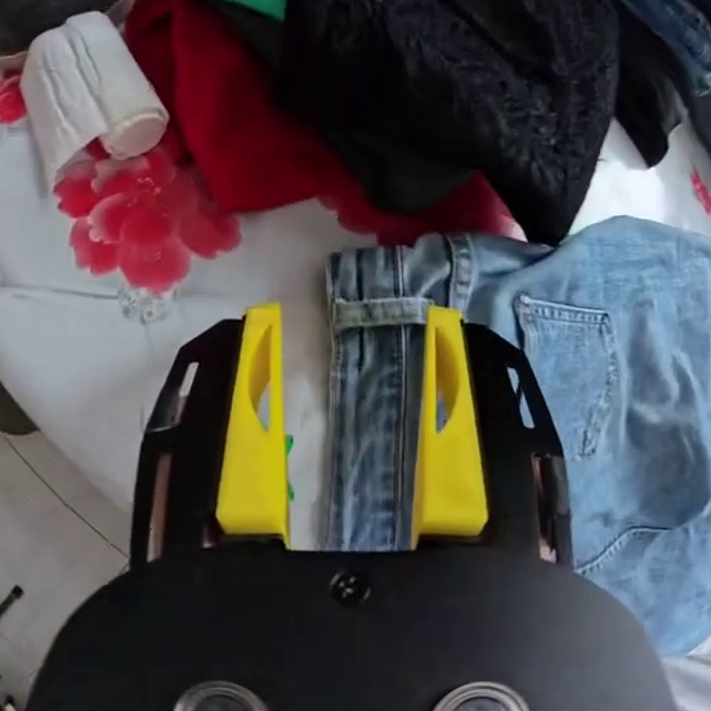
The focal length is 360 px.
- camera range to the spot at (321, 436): 192 mm.
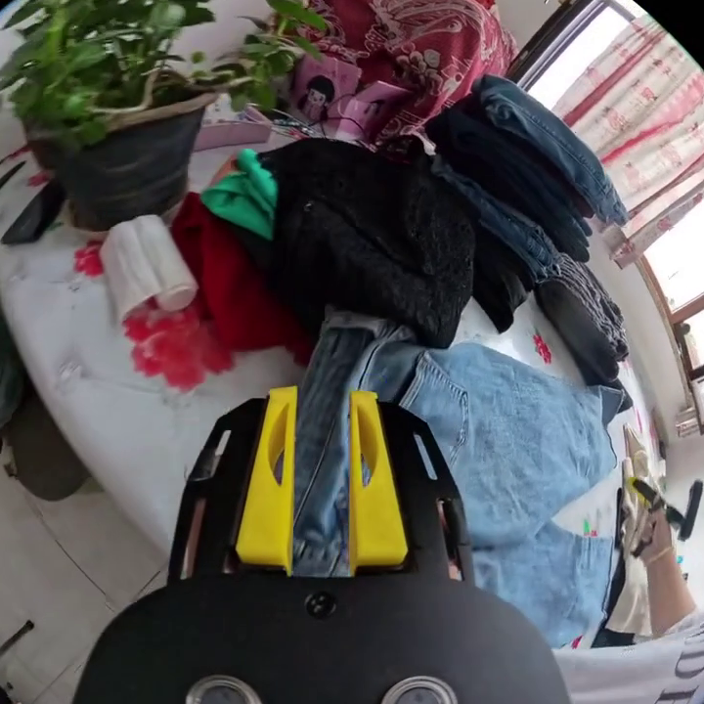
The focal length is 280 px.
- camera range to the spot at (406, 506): 69 mm.
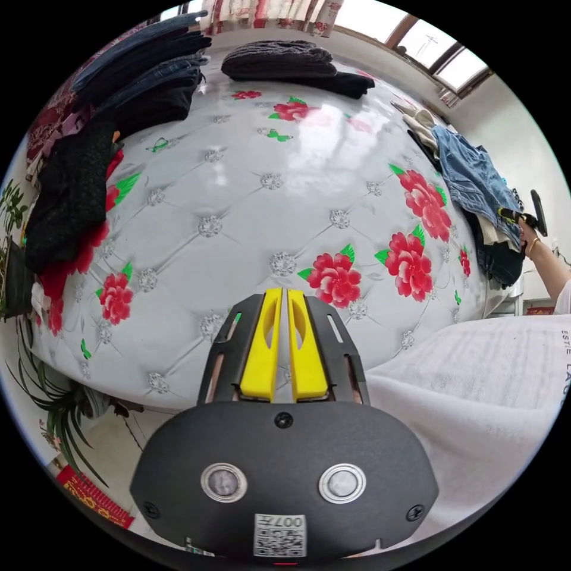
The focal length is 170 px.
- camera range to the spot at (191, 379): 162 mm.
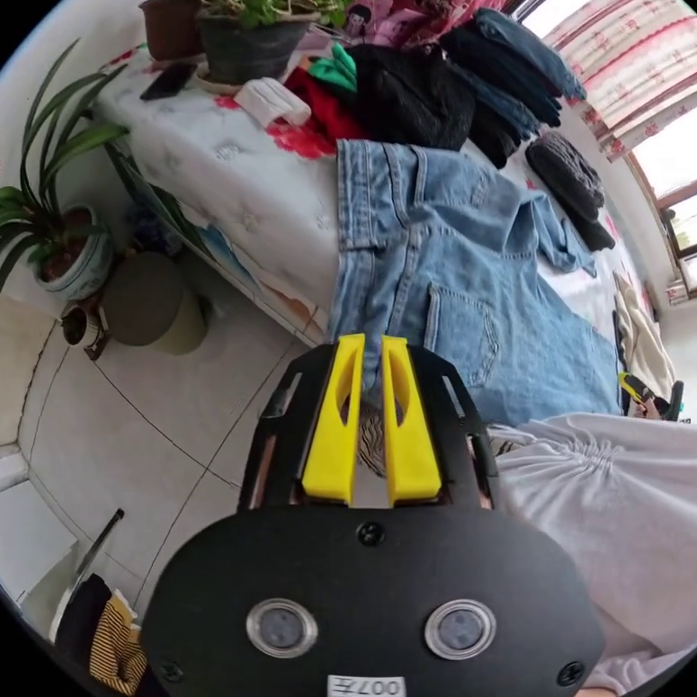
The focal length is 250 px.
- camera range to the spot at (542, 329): 380 mm.
